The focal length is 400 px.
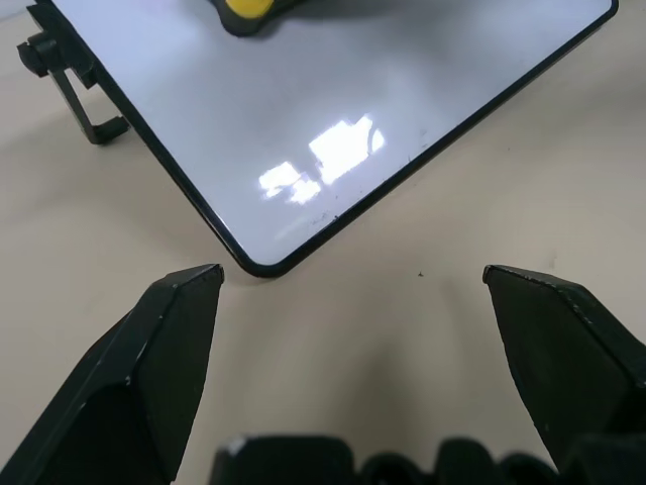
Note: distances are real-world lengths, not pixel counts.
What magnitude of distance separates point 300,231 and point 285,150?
3.4 cm

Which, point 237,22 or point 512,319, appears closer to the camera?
point 512,319

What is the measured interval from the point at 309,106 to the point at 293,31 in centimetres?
3.5

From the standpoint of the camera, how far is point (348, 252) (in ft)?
0.528

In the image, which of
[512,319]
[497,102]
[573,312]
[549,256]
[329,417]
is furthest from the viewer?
[497,102]

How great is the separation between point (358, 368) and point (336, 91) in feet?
0.376

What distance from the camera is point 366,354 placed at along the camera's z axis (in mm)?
130

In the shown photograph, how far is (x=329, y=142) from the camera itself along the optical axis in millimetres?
166

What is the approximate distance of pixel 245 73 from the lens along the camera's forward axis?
0.162 metres

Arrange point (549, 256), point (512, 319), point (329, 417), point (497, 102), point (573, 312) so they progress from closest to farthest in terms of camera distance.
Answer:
point (573, 312), point (512, 319), point (329, 417), point (549, 256), point (497, 102)

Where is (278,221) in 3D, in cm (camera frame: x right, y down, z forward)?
(-1.7, -0.9, 15.5)

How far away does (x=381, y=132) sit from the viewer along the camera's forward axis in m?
0.173

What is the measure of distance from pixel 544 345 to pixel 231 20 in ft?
0.521

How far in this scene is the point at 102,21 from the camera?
0.494 ft

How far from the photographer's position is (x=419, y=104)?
18.1cm

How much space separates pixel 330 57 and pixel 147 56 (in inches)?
2.94

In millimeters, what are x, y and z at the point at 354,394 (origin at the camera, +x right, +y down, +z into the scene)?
(10, 45, 120)

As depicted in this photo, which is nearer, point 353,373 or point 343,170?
point 353,373

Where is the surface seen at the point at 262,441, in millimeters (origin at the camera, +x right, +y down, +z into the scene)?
(-8, 26, 52)

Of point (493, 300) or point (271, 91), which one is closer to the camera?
point (493, 300)

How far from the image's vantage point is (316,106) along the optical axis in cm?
16.7

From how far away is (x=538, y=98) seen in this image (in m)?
0.201

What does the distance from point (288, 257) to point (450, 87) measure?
114 millimetres
